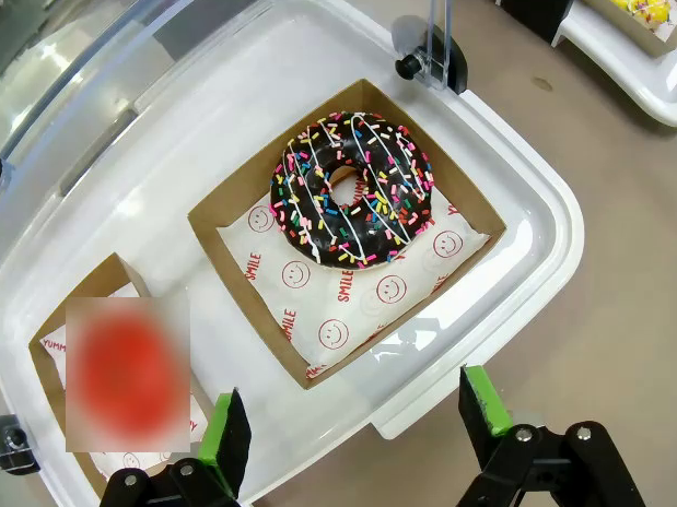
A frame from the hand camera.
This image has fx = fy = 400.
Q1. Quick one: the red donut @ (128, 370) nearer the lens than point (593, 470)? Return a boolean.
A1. false

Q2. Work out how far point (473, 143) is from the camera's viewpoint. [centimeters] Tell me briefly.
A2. Point (473, 143) lies at roughly 23.5 cm from the camera.

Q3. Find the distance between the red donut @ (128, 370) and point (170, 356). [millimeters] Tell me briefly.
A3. As the crow flies, the red donut @ (128, 370) to point (170, 356) is 33 mm.

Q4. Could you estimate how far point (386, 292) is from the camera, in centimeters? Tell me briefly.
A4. Relative to the camera, point (386, 292) sits at a depth of 23.7 cm.

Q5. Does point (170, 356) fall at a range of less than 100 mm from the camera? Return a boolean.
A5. false

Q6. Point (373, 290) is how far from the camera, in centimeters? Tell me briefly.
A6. Point (373, 290) has a depth from the camera of 23.9 cm.

